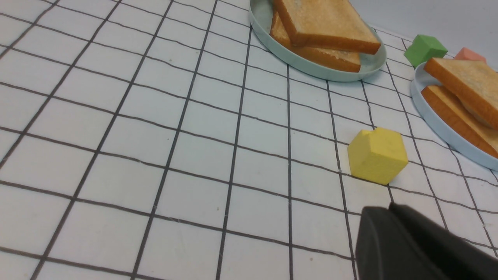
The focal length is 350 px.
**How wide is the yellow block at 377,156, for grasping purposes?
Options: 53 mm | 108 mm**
53 mm

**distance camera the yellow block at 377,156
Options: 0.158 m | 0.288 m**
0.288 m

